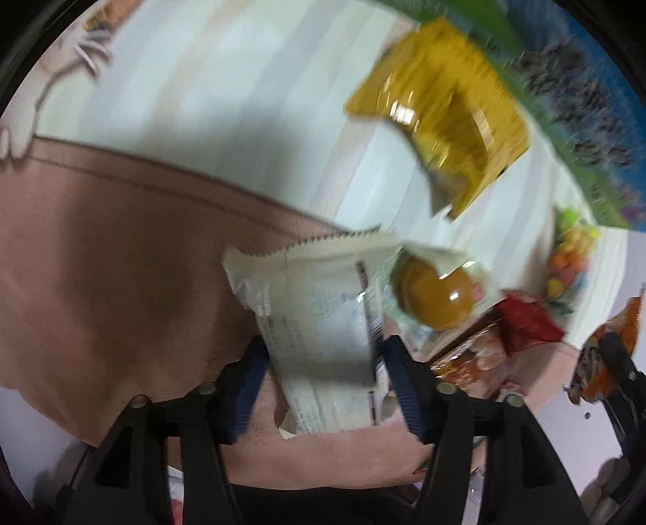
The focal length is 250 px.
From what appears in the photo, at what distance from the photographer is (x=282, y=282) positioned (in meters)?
0.097

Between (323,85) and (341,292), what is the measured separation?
0.089 metres

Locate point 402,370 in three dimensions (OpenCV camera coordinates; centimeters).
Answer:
(3.1, 3.7, 8.9)

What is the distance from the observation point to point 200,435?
0.169 feet

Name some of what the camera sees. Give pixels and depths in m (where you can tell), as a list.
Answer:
- yellow packet (444, 121)
- white wrapped pastry packet (319, 307): 0.098 m
- orange packet (590, 361)
- pink blanket (101, 242)

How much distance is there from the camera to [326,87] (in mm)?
84

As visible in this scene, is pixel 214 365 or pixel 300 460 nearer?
pixel 214 365

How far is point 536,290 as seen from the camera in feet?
0.454

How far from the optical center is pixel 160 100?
7.4 centimetres

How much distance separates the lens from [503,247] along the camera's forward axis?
12.7 centimetres

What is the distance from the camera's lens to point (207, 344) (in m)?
0.117

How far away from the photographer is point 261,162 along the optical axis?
93 mm

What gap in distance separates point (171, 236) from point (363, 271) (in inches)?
3.46

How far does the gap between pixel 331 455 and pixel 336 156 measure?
0.685 ft

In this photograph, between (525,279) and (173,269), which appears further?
(525,279)

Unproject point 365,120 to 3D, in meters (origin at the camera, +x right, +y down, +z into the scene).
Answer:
(0.019, -0.069, 0.095)

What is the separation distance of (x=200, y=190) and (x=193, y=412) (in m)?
0.088
